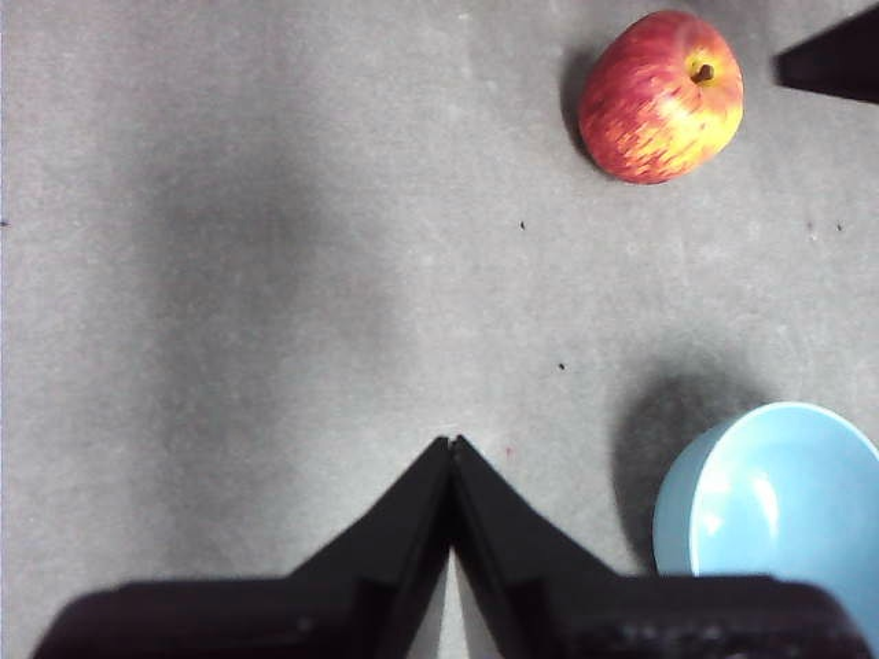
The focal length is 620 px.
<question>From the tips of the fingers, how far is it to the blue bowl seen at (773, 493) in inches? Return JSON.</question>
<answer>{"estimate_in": 10.3}</answer>
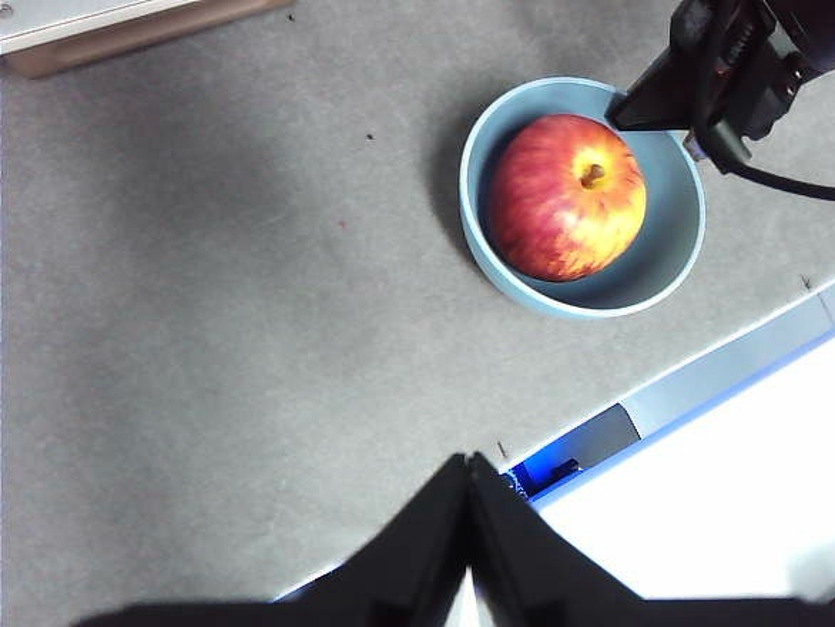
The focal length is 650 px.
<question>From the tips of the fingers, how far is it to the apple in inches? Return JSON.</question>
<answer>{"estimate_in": 7.7}</answer>
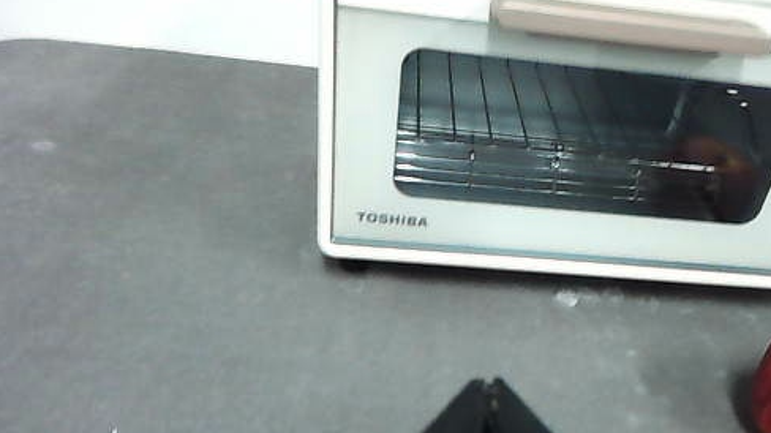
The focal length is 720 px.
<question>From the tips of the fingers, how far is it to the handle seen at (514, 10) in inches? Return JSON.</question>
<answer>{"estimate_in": 9.9}</answer>
